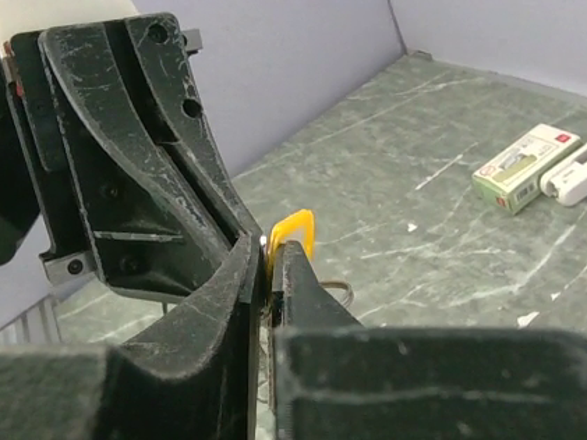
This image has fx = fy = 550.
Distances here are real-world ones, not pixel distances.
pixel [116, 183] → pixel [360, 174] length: 57.4 centimetres
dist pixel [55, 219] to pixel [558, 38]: 67.5 centimetres
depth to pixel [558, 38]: 67.9 centimetres
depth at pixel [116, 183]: 20.7 centimetres
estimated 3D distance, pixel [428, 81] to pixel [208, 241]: 75.9 centimetres
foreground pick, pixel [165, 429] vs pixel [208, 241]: pixel [165, 429]
